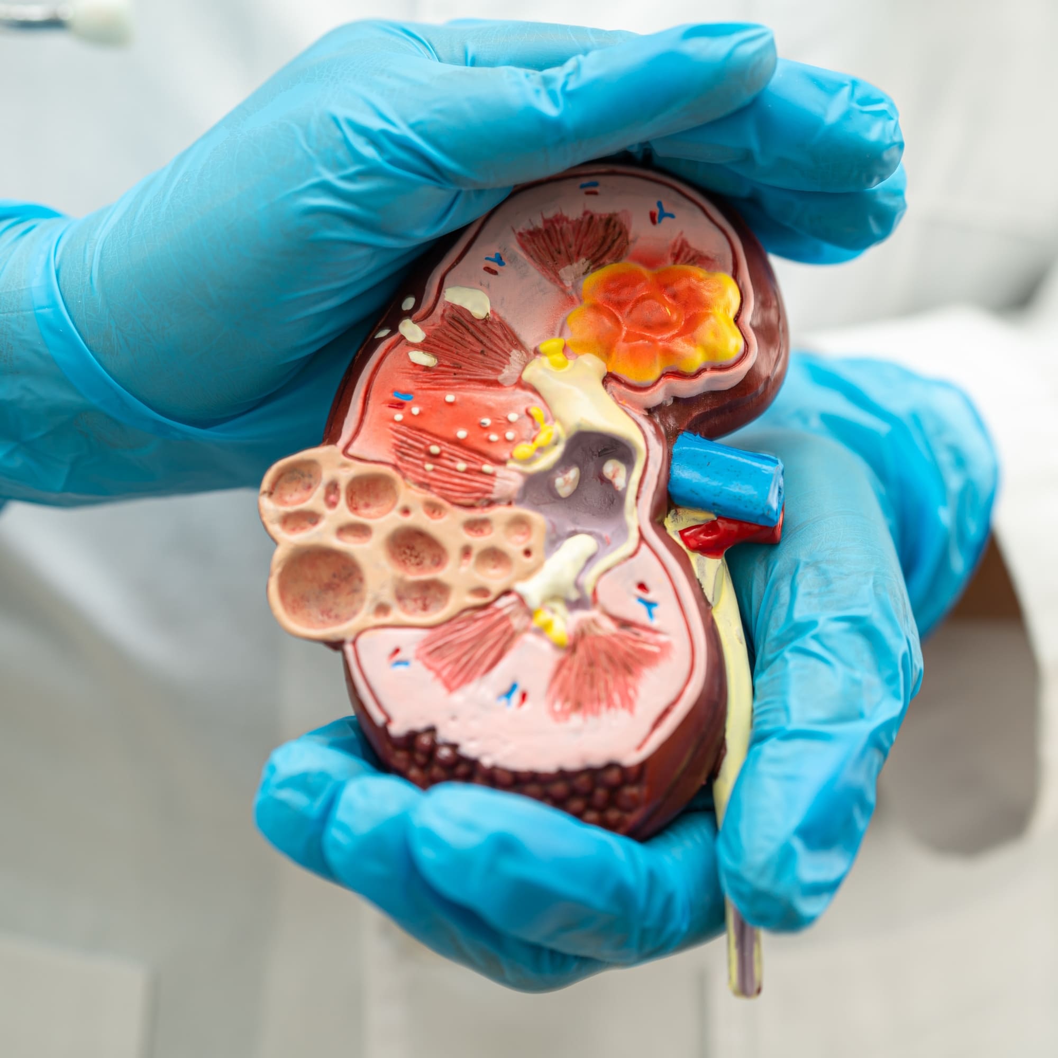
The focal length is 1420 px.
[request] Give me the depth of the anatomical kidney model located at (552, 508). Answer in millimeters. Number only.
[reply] 240
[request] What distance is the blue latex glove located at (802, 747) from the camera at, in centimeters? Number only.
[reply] 21.8
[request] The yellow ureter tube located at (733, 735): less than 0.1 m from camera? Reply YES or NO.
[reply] NO
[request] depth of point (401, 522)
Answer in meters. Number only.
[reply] 0.231
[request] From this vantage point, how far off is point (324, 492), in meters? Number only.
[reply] 0.233
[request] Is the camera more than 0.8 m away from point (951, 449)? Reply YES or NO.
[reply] NO
